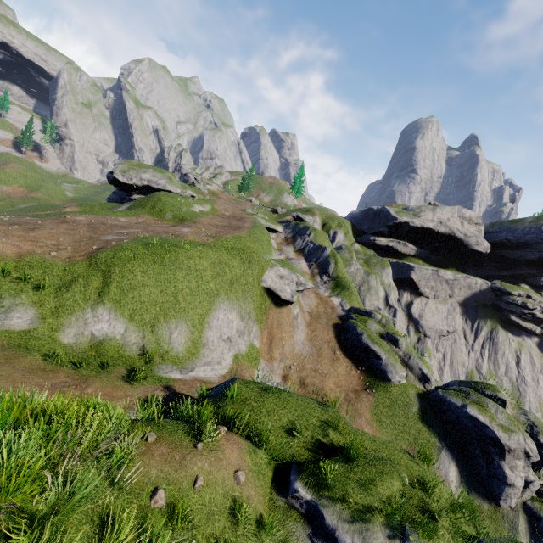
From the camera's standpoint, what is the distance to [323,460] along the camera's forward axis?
7.90 m

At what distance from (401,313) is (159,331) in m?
46.7

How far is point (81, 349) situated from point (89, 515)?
1110cm

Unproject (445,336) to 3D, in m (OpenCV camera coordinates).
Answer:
(31.89, 11.87, 49.66)

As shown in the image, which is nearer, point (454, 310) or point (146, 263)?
point (146, 263)

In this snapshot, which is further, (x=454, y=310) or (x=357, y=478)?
(x=454, y=310)

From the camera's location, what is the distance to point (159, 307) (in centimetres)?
1638

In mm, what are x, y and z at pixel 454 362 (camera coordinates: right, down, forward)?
(32556, 16240, 48344)

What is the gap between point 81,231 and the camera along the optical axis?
1980 centimetres

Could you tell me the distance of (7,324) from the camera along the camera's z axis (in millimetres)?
12594

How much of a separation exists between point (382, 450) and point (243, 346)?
37.0 feet

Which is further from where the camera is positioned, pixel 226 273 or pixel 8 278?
pixel 226 273

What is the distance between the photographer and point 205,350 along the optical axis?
17.0m

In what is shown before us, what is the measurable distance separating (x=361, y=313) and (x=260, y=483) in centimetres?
2123

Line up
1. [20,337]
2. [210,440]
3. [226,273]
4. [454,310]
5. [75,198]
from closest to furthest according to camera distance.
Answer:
[210,440]
[20,337]
[226,273]
[454,310]
[75,198]

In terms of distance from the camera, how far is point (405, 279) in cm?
5194

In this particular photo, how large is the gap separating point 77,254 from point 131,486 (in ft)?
51.8

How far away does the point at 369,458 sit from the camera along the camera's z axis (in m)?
8.66

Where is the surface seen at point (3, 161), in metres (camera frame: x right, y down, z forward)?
(-64.27, -26.38, 65.19)

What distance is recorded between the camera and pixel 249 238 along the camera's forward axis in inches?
1156

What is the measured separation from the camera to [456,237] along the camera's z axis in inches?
2050

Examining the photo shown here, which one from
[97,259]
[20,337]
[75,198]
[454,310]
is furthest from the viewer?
[75,198]

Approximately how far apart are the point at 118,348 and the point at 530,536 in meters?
25.2
